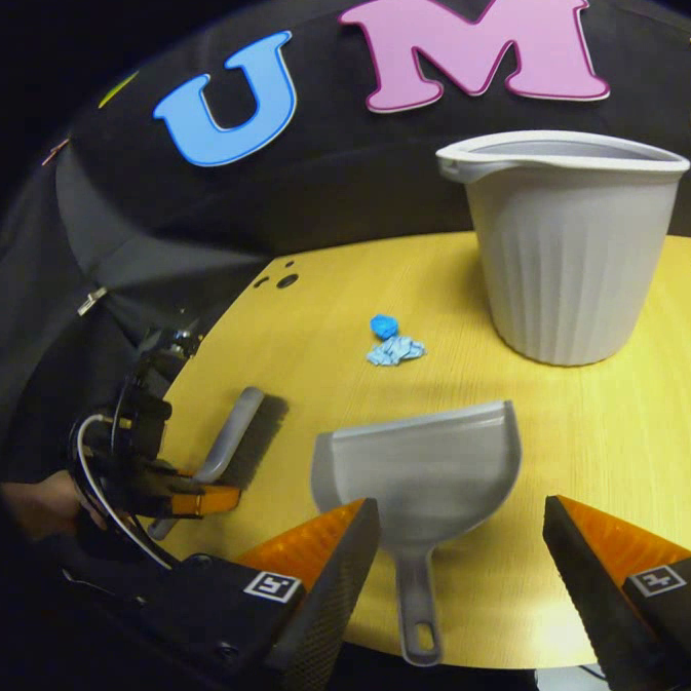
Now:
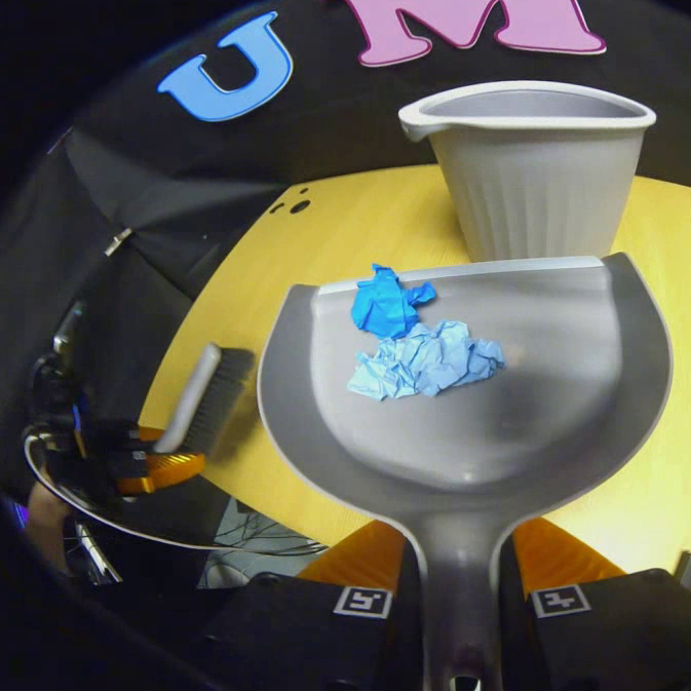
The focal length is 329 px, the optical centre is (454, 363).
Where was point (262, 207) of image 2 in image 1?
[244, 282]
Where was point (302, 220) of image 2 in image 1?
[292, 294]
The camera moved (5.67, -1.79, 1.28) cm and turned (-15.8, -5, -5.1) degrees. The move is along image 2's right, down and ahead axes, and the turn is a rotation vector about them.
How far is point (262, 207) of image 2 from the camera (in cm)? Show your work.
In image 1: (244, 282)
Lens distortion: too large to triangulate
Estimated depth ≈ 67.5 cm
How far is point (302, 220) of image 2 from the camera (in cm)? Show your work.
In image 1: (292, 294)
Lens distortion: too large to triangulate
Estimated depth ≈ 55.0 cm
